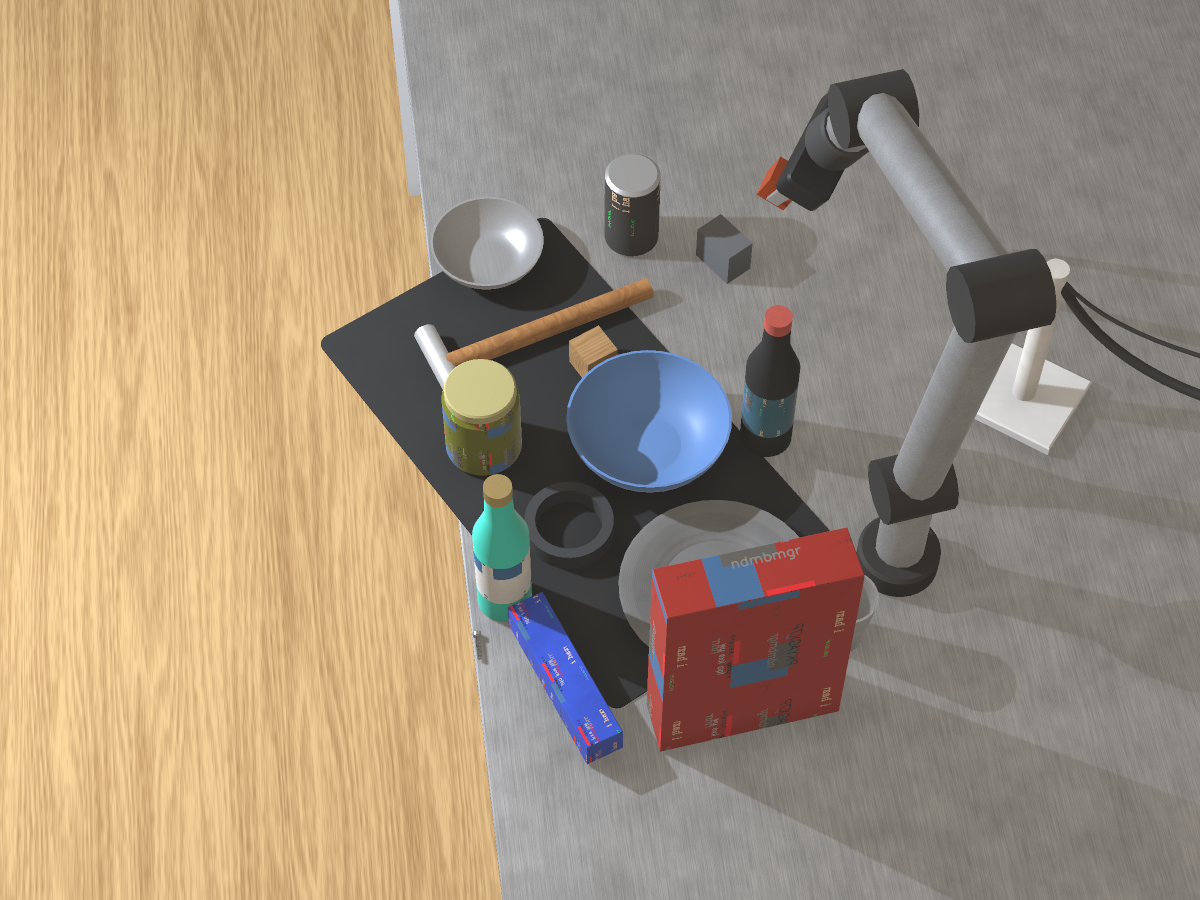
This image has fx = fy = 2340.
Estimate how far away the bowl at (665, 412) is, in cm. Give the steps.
Real size: about 18.1 cm
Opposite edges: (579, 455), (720, 385)
Size in pixels = sqrt((720 - 579)^2 + (455 - 385)^2) = 157 px
Distance from the camera = focal length * real size / size in pixels = 2340 * 18.1 / 157 = 269.8 cm
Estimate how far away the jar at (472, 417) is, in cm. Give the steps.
Real size: about 8.5 cm
Opposite edges: (443, 420), (520, 413)
Size in pixels = sqrt((520 - 443)^2 + (420 - 413)^2) = 77 px
Distance from the camera = focal length * real size / size in pixels = 2340 * 8.5 / 77 = 258.3 cm
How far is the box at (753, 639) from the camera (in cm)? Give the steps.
Real size: about 21.5 cm
Opposite edges: (648, 662), (856, 617)
Size in pixels = sqrt((856 - 648)^2 + (662 - 617)^2) = 213 px
Distance from the camera = focal length * real size / size in pixels = 2340 * 21.5 / 213 = 236.2 cm
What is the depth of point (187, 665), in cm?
348.1
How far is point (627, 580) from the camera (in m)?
2.582
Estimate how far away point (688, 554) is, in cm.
261.2
